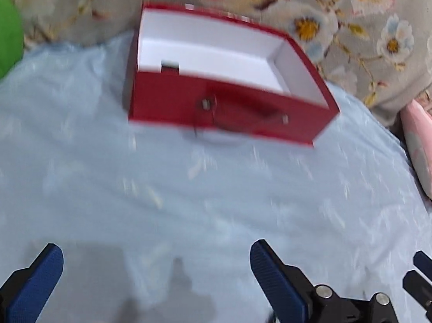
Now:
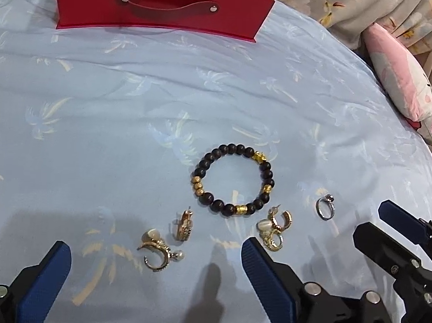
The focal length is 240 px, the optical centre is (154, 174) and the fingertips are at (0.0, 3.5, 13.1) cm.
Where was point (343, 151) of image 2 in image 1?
[373, 274]
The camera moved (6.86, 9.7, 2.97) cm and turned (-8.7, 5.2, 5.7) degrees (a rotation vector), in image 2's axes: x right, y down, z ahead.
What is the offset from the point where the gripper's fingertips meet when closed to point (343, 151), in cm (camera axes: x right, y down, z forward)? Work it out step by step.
In image 1: (373, 274)
Lens distortion: too large to triangulate
Depth by eye ≈ 21.6 cm
Right of the camera ≈ 22.2 cm
Down from the camera ≈ -2.7 cm
Offset = (right, down, depth) − fingertips = (22.2, -2.7, 21.6) − (0.0, 3.5, 13.1) = (22.2, -6.2, 8.5) cm
Between the fingers? no
